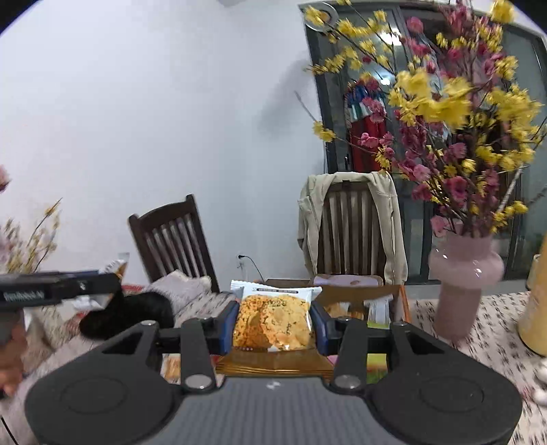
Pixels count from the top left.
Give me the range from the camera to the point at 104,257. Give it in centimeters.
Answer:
76.9 centimeters
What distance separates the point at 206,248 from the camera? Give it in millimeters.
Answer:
1264 millimeters
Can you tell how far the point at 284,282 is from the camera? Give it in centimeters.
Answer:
57.4 centimeters
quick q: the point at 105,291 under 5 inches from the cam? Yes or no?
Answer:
No
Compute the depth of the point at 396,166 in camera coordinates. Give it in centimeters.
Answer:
34.4 centimeters
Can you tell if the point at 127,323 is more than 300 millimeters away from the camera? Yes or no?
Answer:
Yes
